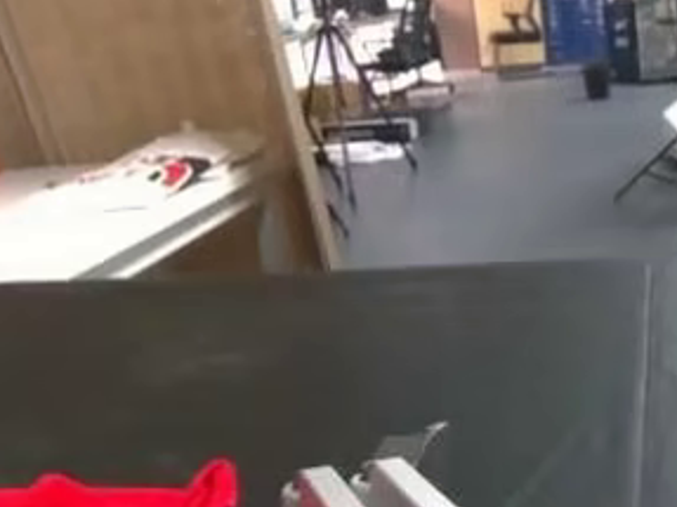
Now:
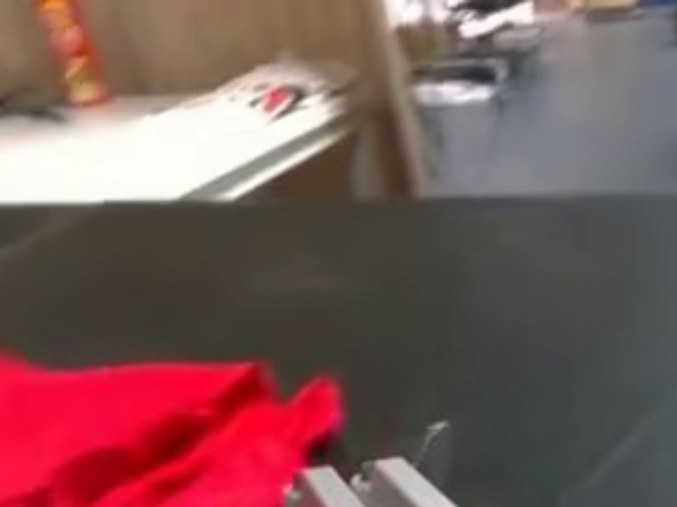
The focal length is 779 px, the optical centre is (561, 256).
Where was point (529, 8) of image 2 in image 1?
[438, 67]
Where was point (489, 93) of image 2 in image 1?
[401, 151]
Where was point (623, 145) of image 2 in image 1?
[535, 200]
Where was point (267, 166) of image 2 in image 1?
[168, 240]
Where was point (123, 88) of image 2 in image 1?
[13, 161]
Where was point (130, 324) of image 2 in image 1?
[23, 412]
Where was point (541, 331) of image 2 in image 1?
[439, 400]
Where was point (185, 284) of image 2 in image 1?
[81, 368]
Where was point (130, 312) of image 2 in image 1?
[23, 400]
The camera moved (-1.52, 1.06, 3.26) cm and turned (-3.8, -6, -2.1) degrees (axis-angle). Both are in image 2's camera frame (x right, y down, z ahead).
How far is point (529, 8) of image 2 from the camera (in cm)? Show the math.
Match in image 1: (438, 67)
Lens distortion: small
Corrected for the turn = (438, 67) rotated by (3.8, 6, 2.1) degrees = (527, 11)
Disparity in y = 11 - 8 = 3 px, too small to triangulate
Estimated depth ≈ 650.6 cm
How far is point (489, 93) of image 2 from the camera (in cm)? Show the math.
Match in image 1: (401, 151)
Lens distortion: small
Corrected for the turn = (401, 151) rotated by (3.8, 6, 2.1) degrees = (488, 96)
Disparity in y = 96 - 93 = 3 px, too small to triangulate
Estimated depth ≈ 479.8 cm
